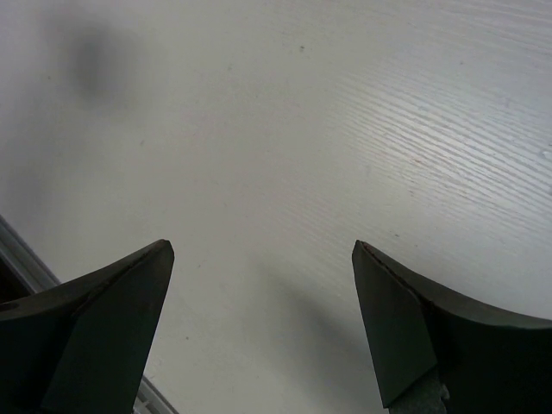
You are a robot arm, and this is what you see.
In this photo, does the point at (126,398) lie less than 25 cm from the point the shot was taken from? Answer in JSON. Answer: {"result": true}
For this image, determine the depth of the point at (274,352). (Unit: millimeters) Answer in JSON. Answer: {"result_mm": 271}
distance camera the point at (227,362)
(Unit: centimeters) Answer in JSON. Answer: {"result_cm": 29.2}
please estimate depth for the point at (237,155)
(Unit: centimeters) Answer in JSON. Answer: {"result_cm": 29.3}
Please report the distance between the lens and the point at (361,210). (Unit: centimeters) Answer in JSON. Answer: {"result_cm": 24.3}
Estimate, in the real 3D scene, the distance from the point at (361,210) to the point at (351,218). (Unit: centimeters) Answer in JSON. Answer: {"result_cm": 0.9}
